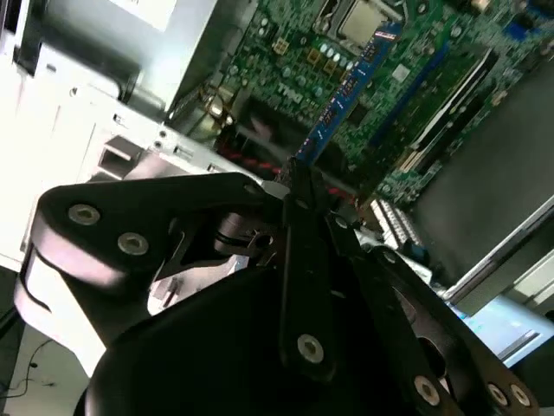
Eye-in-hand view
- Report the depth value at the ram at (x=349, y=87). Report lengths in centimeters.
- Roughly 17.1 cm.
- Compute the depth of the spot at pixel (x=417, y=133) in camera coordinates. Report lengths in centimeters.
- It's roughly 28.1 cm from the lens.
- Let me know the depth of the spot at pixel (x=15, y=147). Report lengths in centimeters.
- 38.4 cm from the camera.
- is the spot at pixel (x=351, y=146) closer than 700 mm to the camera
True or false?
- True
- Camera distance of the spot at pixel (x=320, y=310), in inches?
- The camera is 3.0 in from the spot at pixel (x=320, y=310).
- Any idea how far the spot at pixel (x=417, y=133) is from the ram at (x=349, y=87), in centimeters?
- Straight line: 13.6 cm.
